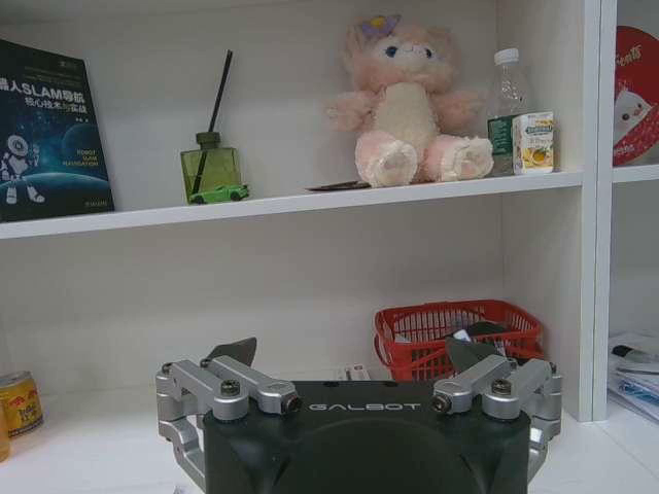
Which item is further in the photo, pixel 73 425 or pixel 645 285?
pixel 645 285

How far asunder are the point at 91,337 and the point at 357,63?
68.8cm

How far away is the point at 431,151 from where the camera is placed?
1.889ft

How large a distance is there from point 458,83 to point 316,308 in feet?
1.54

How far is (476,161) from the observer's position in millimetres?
533

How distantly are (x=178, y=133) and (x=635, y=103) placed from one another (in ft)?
2.47

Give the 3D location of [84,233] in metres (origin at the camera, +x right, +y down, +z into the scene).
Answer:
(-0.414, -0.034, 0.679)

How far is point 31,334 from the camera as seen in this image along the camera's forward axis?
0.77 meters

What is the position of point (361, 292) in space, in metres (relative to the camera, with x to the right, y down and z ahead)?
(0.057, 0.073, 0.758)

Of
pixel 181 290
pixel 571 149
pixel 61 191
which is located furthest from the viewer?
pixel 181 290

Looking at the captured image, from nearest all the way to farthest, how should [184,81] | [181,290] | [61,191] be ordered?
[61,191] < [184,81] < [181,290]

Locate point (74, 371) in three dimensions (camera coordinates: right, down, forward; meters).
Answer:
(-0.495, 0.227, 0.779)

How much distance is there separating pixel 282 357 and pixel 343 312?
0.15 meters

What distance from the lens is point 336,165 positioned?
72.0cm

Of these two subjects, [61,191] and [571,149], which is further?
[61,191]

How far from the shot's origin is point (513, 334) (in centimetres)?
59.5

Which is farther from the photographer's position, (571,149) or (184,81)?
(184,81)

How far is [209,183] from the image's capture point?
69.1 centimetres

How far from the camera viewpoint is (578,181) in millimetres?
501

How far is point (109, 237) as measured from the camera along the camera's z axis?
735mm

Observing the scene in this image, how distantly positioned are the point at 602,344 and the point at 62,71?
2.942ft

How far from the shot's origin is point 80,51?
2.227 ft

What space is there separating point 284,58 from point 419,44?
9.05 inches
